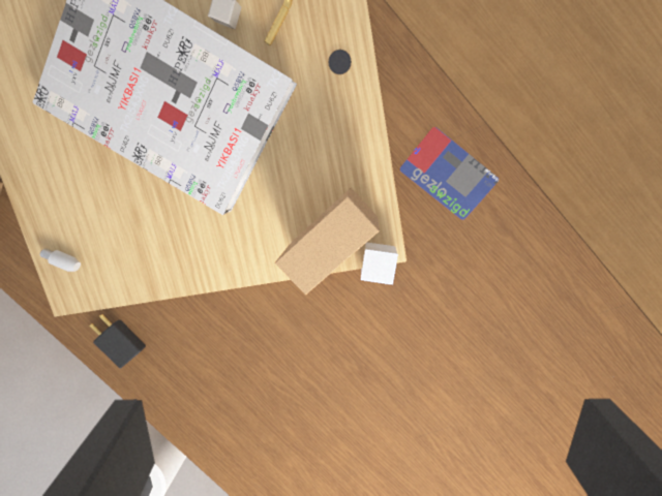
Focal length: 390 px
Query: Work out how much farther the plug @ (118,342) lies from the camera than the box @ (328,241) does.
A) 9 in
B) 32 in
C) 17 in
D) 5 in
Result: D
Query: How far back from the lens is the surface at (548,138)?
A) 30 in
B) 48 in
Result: B
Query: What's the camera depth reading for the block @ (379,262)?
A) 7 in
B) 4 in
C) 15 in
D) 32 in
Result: C
